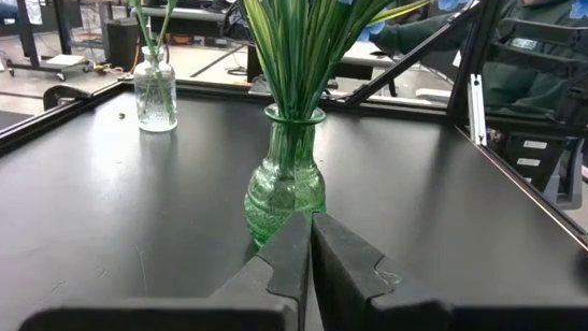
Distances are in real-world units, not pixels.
Between point 156,292 and point 458,191, the distance is 39cm.
Point 27,65 and point 513,322 are 465cm apart.
With point 513,322 set to zero depth, point 95,20 sits at 436cm.
Of point 27,65 and point 458,191, nearest the camera position is point 458,191.
Point 26,11 lies at roughly 336cm from the camera.
Relative to the camera, point 156,292 sits at a depth of 27cm.
The distance from the camera to point 507,158 is 76cm.
A string stretched from point 26,11 to point 507,158 would measure 437cm.
